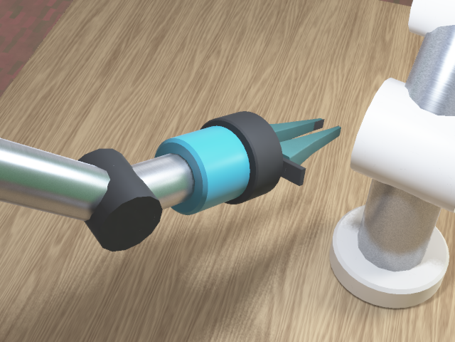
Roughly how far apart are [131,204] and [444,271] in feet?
1.564

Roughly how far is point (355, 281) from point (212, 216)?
0.204 meters

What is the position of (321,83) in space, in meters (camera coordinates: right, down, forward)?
(0.142, -0.132, 1.218)

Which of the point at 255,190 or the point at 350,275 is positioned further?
the point at 350,275

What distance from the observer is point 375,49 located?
4.218 ft

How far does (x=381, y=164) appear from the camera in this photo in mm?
816

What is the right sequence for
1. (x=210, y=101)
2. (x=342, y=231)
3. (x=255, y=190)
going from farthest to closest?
(x=210, y=101)
(x=342, y=231)
(x=255, y=190)

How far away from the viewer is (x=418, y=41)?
1.306 metres

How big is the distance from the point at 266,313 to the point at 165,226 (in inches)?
6.88

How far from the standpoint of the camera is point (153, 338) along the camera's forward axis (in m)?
0.891

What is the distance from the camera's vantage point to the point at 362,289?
0.926 m

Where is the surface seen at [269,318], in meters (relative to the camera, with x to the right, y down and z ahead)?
(0.047, 0.167, 0.918)

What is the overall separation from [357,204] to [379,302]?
0.528 ft

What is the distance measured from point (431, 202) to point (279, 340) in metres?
0.228

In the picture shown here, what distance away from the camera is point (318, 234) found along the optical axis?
1.010 metres

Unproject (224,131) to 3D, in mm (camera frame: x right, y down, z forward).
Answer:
(-3, -34, 698)

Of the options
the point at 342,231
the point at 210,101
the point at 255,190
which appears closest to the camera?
the point at 255,190

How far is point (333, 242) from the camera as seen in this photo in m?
0.960

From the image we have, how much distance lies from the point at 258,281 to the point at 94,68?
455mm

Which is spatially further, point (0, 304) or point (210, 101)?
point (210, 101)

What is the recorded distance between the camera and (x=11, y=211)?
1009 millimetres

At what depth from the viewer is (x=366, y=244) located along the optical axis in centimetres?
93.0
